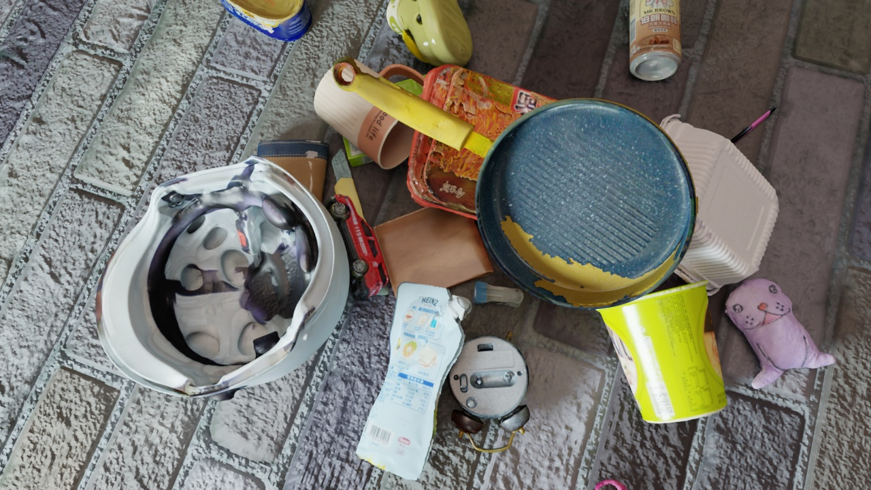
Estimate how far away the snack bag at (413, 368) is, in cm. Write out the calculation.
Edge pixels: (440, 287), (390, 473)
Actual size: about 19.8 cm
Size in the image = sqrt((440 - 390)^2 + (473 - 287)^2) = 193 px
Focal length: about 620 px
Depth = focal length * actual size / size in the image = 620 * 19.8 / 193 = 63.6 cm
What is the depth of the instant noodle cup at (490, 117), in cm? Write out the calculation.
Edge pixels: (495, 78), (448, 211)
Actual size: about 15.6 cm
Size in the image = sqrt((495 - 448)^2 + (211 - 78)^2) = 141 px
Depth = focal length * actual size / size in the image = 620 * 15.6 / 141 = 68.6 cm
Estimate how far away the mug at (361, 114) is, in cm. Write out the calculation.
Edge pixels: (319, 81), (423, 81)
Actual size: about 11.7 cm
Size in the image = 423 - 319 = 104 px
Depth = focal length * actual size / size in the image = 620 * 11.7 / 104 = 69.8 cm
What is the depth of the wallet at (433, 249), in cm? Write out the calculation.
Edge pixels: (386, 266), (480, 235)
Actual size: about 11.3 cm
Size in the image = sqrt((480 - 386)^2 + (266 - 235)^2) = 99 px
Depth = focal length * actual size / size in the image = 620 * 11.3 / 99 = 70.8 cm
